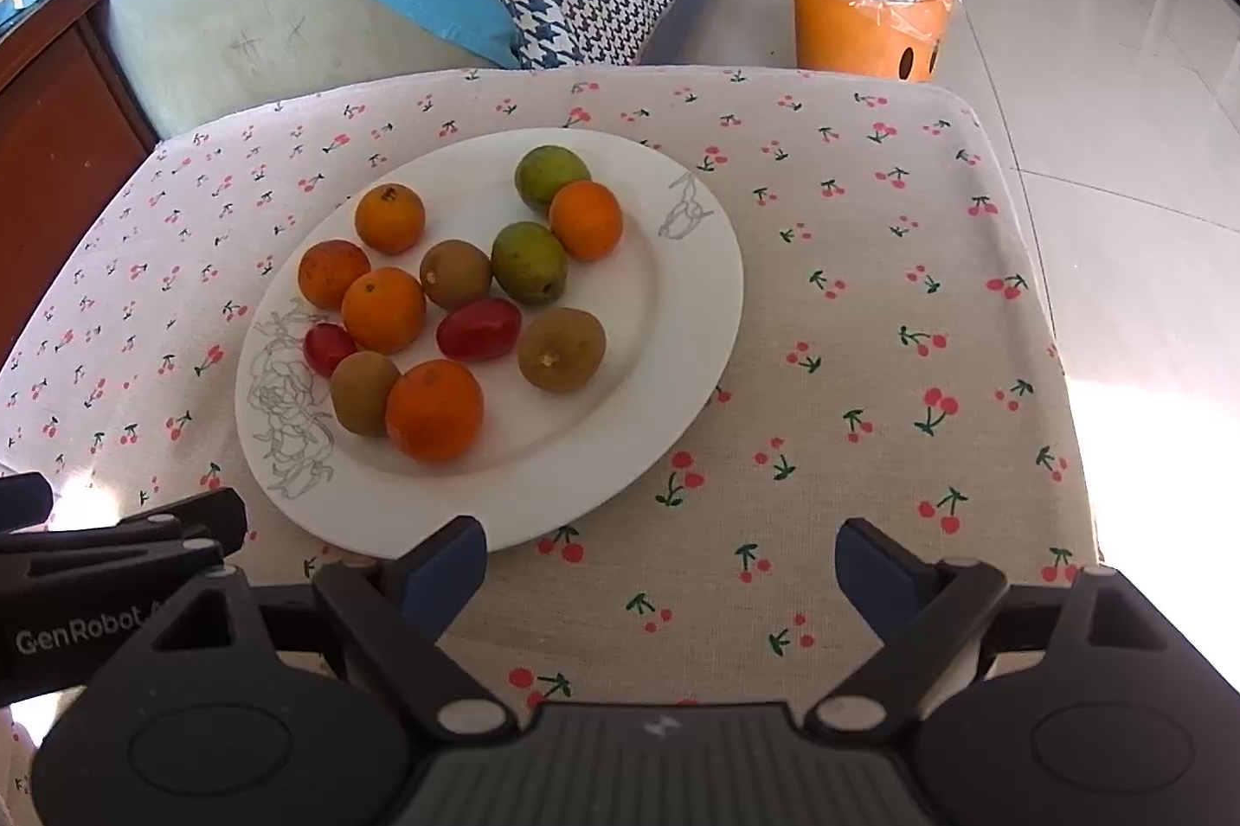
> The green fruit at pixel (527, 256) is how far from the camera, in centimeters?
Approximately 21.9 cm.
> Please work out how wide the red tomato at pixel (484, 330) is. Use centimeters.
Approximately 2.1 cm.
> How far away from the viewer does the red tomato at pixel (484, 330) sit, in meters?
That's 0.215 m.
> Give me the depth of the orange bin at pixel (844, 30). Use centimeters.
60.4 cm.
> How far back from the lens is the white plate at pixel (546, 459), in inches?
7.7 in, roughly.
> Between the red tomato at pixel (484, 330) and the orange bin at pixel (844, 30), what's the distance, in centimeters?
~58.8 cm
